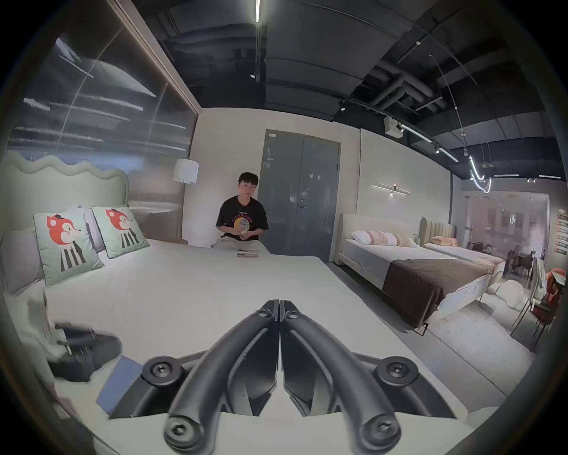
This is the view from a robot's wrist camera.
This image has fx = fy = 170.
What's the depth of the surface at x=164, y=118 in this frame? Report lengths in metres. 1.61
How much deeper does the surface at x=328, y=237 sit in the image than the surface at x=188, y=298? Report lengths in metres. 2.54
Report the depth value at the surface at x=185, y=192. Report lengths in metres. 2.63
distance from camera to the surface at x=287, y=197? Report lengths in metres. 2.92
